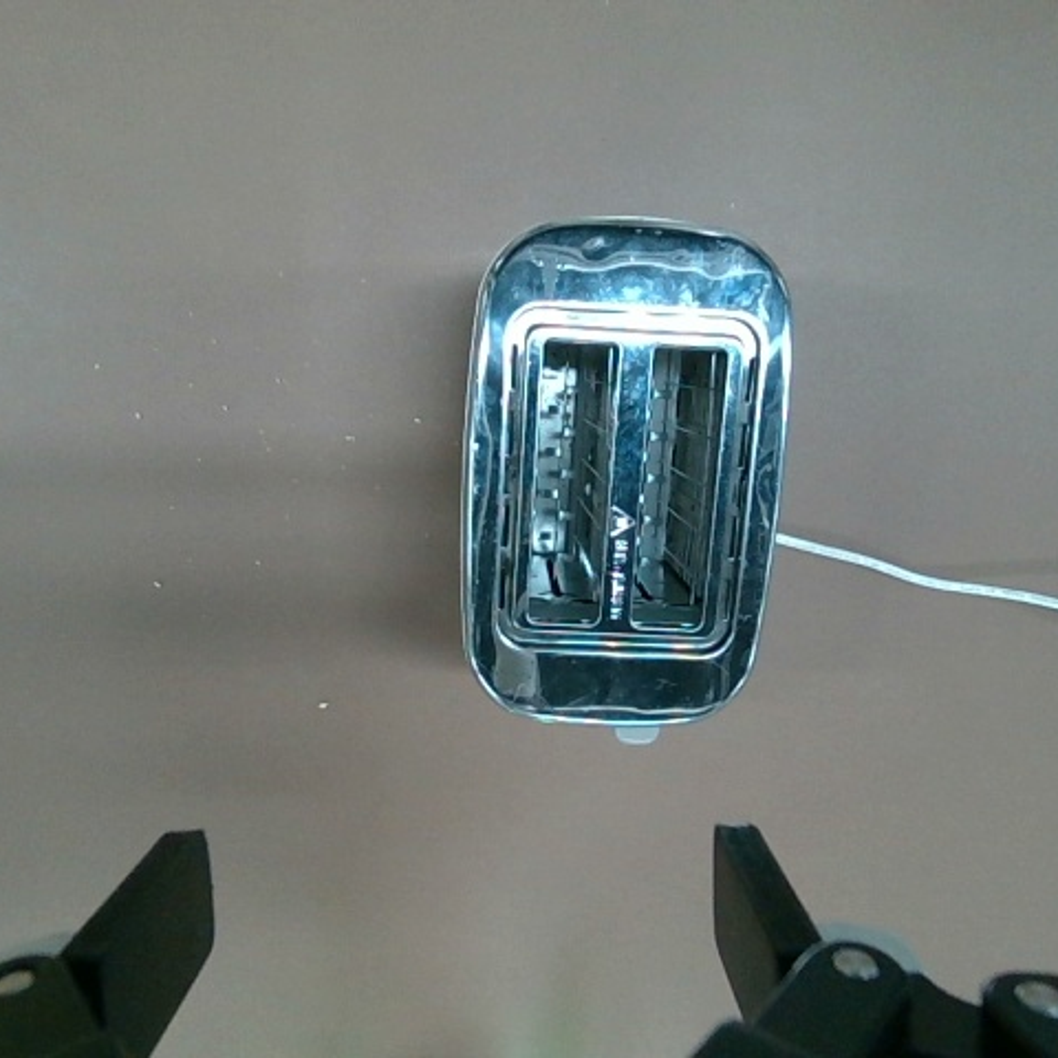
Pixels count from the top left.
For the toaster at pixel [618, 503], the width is 0.153 metres.
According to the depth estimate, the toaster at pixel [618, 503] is 0.410 metres from the camera.
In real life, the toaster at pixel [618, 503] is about 0.243 metres long.
